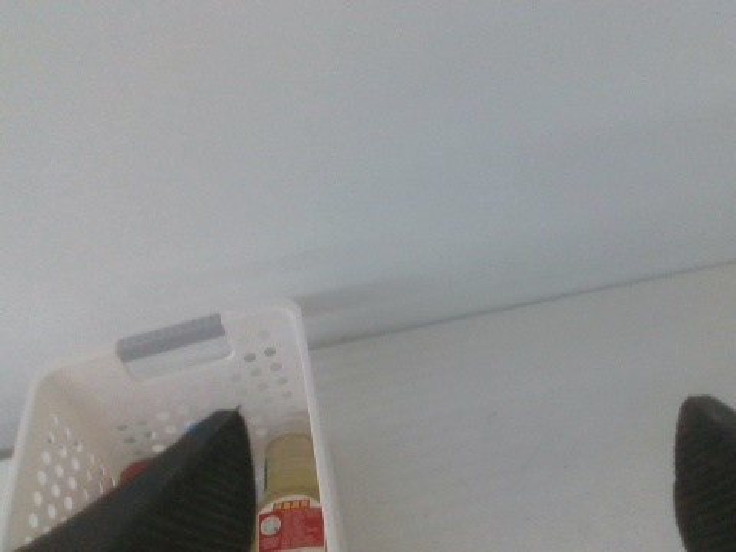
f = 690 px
Wrist image vertical direction from the gripper axis for the yellow bottle at (289, 494): down
the yellow bottle at (289, 494) approach depth from the fingertips: 30 centimeters
the yellow bottle at (289, 494) L/R of the fingertips: left
